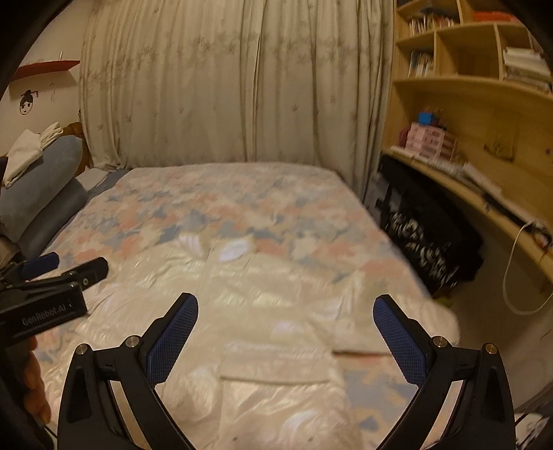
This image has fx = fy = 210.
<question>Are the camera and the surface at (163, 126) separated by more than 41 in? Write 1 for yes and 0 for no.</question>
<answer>1</answer>
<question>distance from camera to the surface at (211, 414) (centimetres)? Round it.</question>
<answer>It's 27 cm away.</answer>
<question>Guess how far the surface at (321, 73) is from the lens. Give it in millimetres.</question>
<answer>Roughly 1284 mm.</answer>
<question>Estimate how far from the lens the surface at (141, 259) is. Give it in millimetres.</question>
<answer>Maybe 570 mm.</answer>
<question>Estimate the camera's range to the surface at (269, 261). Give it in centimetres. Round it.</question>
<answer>62 cm.</answer>
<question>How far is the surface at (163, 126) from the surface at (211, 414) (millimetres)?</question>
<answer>2030 mm</answer>
